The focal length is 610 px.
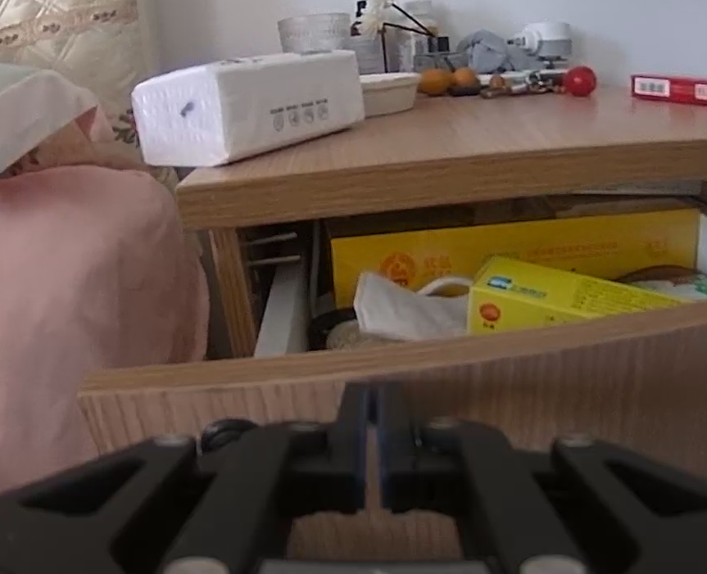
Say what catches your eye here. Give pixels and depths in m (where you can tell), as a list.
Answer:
- white tissue pack [248,106]: 0.332 m
- small yellow box [557,303]
- crumpled white tissue [405,310]
- drawer [632,363]: 0.151 m

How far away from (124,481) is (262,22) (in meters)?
0.684

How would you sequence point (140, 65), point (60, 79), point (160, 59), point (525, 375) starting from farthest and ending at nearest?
point (160, 59) → point (140, 65) → point (60, 79) → point (525, 375)

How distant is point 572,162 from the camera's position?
0.296 m

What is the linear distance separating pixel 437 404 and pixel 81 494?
0.314 ft

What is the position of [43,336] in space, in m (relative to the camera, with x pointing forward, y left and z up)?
(0.290, 0.163, -0.027)

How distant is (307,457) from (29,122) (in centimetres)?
38.4

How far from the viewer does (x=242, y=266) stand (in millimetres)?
341

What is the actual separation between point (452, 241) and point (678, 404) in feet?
0.696

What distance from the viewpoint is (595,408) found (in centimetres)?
15.4

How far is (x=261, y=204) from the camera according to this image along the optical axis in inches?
11.84

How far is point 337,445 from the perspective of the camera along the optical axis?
10.6 cm

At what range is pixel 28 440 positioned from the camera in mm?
237

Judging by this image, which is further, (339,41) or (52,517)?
(339,41)

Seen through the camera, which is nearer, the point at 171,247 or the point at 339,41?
the point at 171,247

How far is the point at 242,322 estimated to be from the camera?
344mm

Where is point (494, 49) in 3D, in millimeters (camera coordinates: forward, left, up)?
(617, -154, 260)

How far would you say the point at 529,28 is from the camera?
64.2cm
